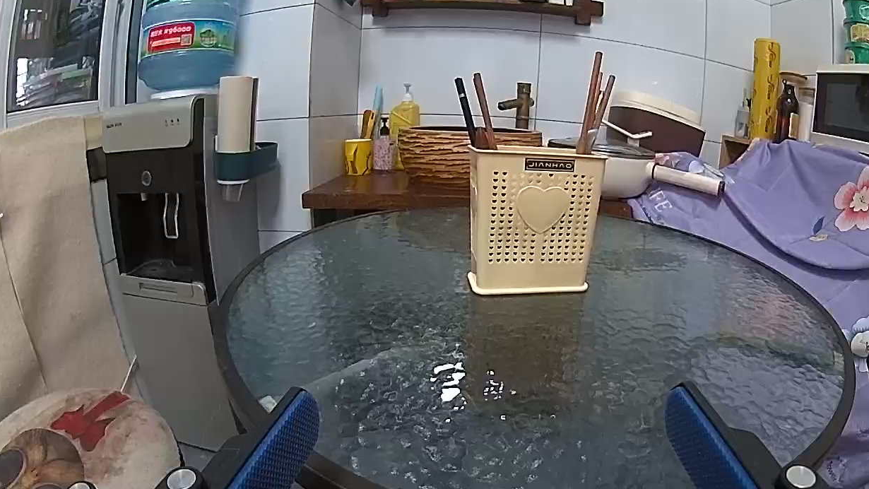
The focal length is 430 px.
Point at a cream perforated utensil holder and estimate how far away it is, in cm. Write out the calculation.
Location: (535, 201)
Edges: (536, 292), (537, 147)
Span in the image = sqrt((537 - 536)^2 + (292 - 147)^2) = 145 px
True span: about 15.8 cm
Depth = focal length * true span / span in the image = 430 * 15.8 / 145 = 46.9 cm
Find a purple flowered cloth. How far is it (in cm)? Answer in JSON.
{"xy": [860, 261], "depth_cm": 63.9}
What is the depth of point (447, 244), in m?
0.645
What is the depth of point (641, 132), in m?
1.145
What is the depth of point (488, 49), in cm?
129.0
